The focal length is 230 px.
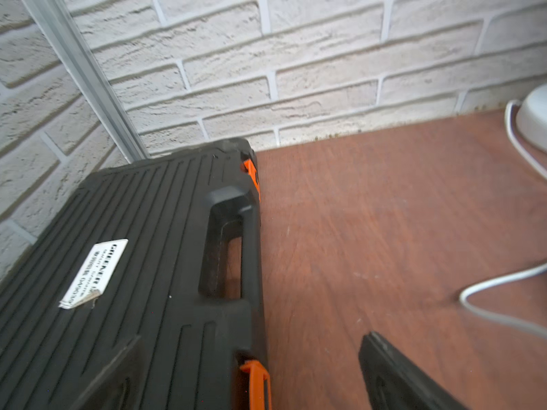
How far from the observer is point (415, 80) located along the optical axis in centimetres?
39.8

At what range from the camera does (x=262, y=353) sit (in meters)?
0.155

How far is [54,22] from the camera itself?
12.40 inches

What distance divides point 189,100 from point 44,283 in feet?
1.090

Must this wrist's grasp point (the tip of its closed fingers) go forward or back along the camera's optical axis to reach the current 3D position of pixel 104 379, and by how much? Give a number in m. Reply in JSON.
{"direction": "back", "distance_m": 0.031}

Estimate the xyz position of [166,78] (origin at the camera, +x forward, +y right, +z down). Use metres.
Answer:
(0.386, -0.186, -0.206)

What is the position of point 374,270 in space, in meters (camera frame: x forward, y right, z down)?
(0.239, 0.100, 0.062)

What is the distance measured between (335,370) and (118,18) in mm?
503

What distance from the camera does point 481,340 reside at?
18.8cm

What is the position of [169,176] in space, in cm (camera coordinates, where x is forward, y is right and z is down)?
(28.4, -13.4, -3.4)

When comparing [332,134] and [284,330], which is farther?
[332,134]

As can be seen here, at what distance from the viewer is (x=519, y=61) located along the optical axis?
0.383 meters

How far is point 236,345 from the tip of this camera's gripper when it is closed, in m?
0.058

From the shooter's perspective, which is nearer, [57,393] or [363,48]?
[57,393]

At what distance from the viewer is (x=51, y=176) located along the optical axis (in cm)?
30.2

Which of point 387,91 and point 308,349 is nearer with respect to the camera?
point 308,349

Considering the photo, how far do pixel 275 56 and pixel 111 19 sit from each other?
0.253 metres

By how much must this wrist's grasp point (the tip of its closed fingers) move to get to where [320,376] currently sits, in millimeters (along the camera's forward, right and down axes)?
(89, 44, 75)

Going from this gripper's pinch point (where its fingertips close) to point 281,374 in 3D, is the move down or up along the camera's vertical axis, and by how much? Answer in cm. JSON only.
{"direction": "down", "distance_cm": 7.8}

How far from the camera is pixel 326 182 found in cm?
34.3

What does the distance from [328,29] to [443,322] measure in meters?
0.374

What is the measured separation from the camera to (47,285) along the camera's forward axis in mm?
201

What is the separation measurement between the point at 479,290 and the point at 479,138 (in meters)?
0.242

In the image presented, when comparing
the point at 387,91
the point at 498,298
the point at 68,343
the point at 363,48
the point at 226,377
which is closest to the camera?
the point at 226,377

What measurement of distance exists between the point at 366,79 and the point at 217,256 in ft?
1.192

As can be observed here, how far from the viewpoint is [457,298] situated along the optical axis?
21.0cm

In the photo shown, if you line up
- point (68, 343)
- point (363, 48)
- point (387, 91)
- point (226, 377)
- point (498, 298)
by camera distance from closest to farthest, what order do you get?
point (226, 377) → point (68, 343) → point (498, 298) → point (363, 48) → point (387, 91)
